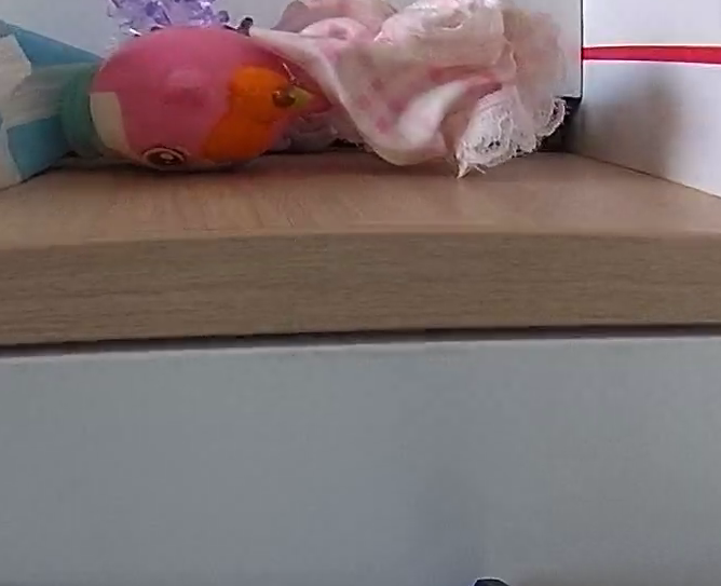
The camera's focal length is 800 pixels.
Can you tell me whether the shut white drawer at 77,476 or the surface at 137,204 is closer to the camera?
shut white drawer at 77,476
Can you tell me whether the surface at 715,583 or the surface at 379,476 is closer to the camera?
surface at 379,476
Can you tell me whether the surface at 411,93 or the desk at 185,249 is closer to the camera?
desk at 185,249
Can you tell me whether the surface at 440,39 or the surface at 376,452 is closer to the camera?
surface at 376,452
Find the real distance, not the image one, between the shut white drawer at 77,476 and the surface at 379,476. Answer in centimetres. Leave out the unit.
4.7
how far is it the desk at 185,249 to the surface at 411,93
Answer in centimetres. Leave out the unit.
8.5
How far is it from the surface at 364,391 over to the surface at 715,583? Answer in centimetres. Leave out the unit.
10.1
